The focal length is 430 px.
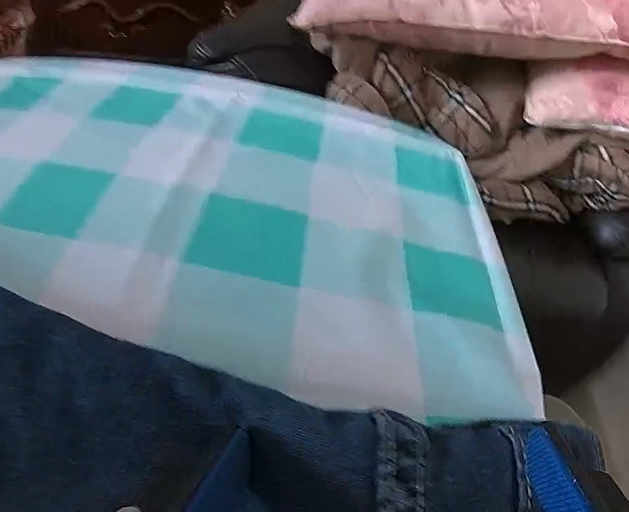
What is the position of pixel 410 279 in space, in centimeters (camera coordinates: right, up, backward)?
(5.0, -1.2, -21.8)

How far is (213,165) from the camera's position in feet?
0.806

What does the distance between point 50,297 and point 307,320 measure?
0.375 ft

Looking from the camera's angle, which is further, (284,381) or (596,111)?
(596,111)

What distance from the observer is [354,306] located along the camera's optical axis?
0.640 feet

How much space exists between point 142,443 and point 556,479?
0.366 feet

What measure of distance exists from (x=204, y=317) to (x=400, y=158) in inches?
7.95

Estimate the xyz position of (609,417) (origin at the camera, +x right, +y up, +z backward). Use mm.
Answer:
(606, -324, -682)

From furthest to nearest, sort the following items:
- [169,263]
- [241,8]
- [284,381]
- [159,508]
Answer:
[241,8] > [169,263] > [284,381] > [159,508]

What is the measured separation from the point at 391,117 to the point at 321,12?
15.7 centimetres

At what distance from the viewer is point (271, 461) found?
0.112m

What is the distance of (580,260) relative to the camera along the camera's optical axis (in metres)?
0.606

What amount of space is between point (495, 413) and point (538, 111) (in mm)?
498

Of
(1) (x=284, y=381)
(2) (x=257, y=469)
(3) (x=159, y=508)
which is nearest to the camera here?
(3) (x=159, y=508)

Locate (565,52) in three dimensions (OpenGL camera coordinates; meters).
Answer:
(0.310, 0.285, -0.448)

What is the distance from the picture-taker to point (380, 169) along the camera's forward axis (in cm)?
29.0

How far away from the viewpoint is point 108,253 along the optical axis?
0.180 meters

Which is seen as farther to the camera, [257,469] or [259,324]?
[259,324]

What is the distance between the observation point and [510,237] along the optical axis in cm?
57.8

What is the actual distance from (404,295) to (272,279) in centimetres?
6.6

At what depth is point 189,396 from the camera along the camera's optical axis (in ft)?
0.403

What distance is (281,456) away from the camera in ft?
0.374

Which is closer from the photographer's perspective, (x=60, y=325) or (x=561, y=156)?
(x=60, y=325)
